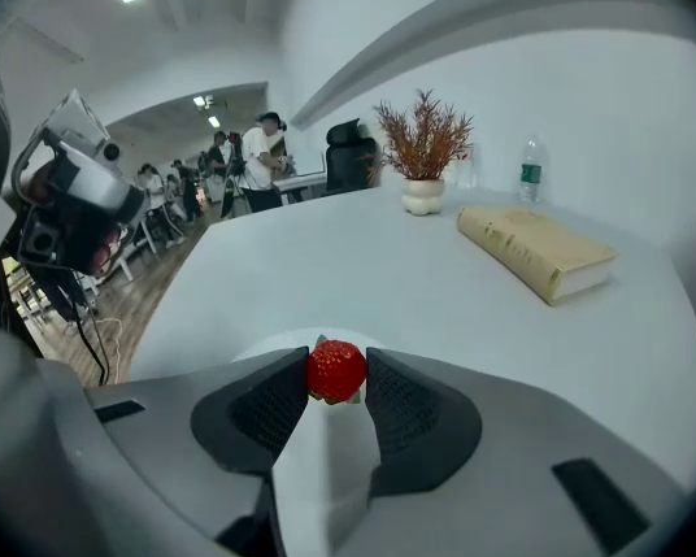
The z-distance from the camera to pixel [346, 348] is 115mm.
From the camera's viewpoint, the farther of pixel [356, 417] and pixel [323, 108] is pixel [323, 108].
The actual distance between pixel [211, 336] and pixel [346, 348] is close to 156mm.
Pixel [438, 317] is at a depth of 178mm.
Ranking pixel [303, 105] and pixel [211, 336] by depth, the farther comes out as pixel [303, 105].
The range from the camera to pixel [326, 217] is 485mm.
From pixel [356, 417] to pixel [438, 317] it is 115mm.
